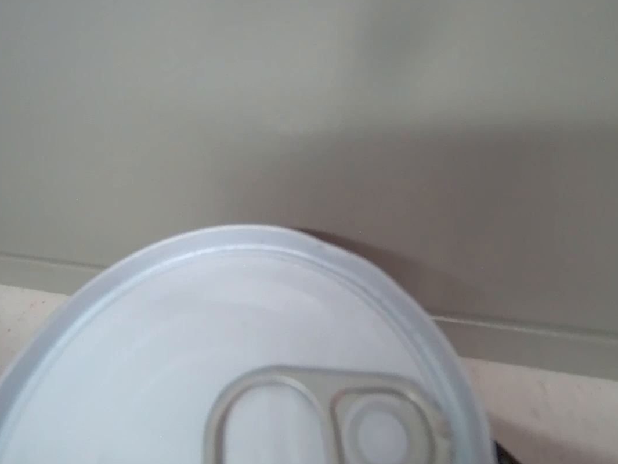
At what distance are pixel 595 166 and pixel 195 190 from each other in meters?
0.07

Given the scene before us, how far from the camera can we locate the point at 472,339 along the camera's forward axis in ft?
0.37

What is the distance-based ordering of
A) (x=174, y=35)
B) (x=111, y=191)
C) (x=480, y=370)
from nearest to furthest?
(x=174, y=35) → (x=111, y=191) → (x=480, y=370)

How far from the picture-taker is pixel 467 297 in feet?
0.32

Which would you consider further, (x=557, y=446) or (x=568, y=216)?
(x=557, y=446)

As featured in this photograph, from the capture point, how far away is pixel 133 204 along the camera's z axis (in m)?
0.09

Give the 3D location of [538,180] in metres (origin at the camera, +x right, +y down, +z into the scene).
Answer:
(0.037, -0.008, 0.067)

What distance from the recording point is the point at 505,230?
0.256 ft

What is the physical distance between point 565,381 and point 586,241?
0.183 ft

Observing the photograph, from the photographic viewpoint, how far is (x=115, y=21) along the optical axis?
0.06 m

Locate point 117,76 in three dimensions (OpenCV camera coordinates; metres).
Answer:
(-0.034, -0.026, 0.066)

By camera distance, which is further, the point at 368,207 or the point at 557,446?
the point at 557,446

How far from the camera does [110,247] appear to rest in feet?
0.36

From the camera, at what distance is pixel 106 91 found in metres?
0.07

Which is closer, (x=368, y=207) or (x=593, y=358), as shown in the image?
(x=368, y=207)

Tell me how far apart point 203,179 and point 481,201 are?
54mm

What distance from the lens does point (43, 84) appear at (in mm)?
69

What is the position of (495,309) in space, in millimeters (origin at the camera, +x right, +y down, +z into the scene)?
(45, 18, 100)

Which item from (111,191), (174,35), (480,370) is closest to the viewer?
(174,35)

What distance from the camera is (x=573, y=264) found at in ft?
0.27

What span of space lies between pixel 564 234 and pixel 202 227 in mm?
76

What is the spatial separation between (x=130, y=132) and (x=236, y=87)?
0.084 ft
